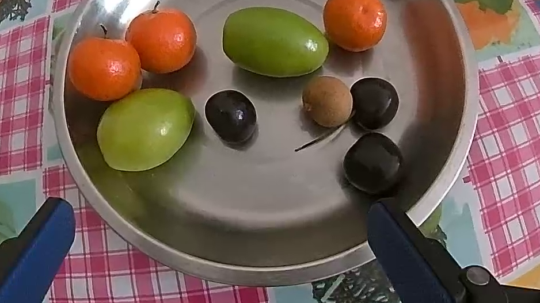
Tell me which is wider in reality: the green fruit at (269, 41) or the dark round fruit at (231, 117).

the green fruit

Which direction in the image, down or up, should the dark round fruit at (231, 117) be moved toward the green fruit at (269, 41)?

up

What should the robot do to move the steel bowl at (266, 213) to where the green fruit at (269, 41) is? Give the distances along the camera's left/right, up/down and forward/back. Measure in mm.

2 millimeters to the right, 87 millimeters up, 6 millimeters forward

